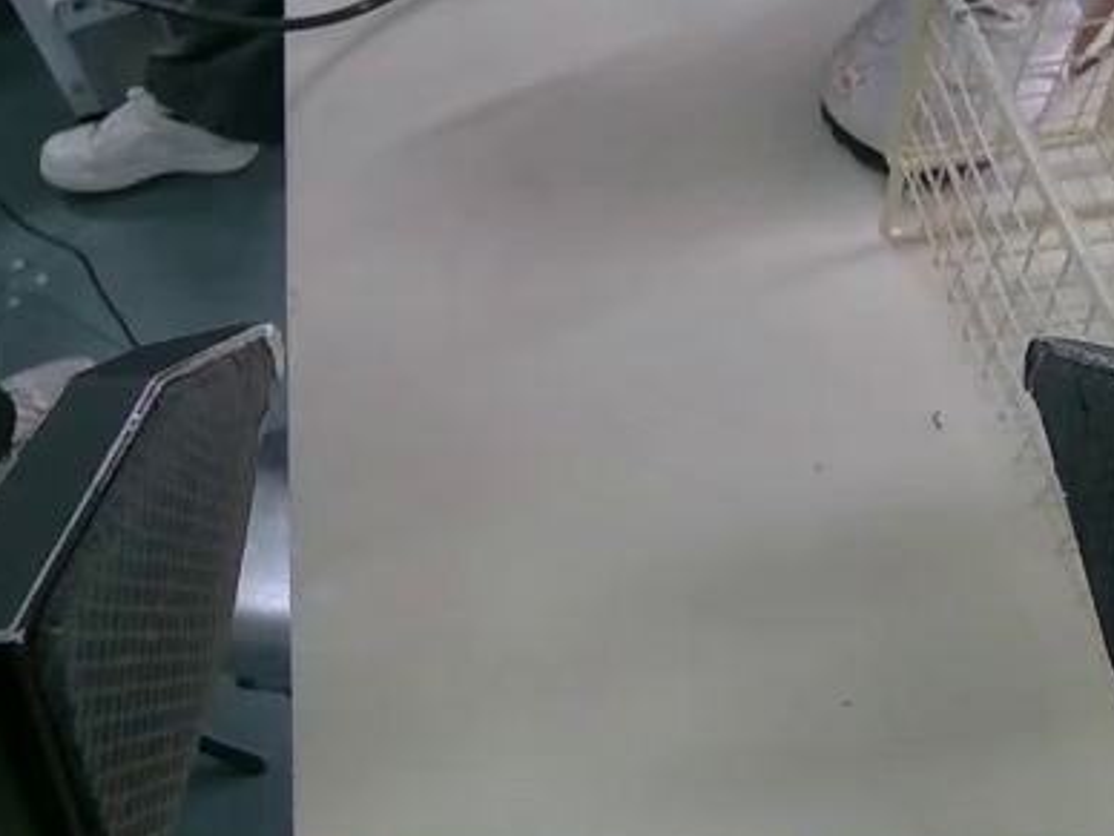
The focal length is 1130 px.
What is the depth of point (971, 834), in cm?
26.6
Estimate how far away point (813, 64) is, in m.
0.42
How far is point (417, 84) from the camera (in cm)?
43.2
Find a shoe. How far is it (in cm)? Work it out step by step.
Location: (136, 145)
Edge pixels: (138, 89), (151, 177)
Size in the image = sqrt((151 - 138)**2 + (177 - 89)**2) = 89 px
Real size ~ 11.1 cm
Distance from the camera = focal length * real size / size in the image = 1130 * 11.1 / 89 = 140.9 cm
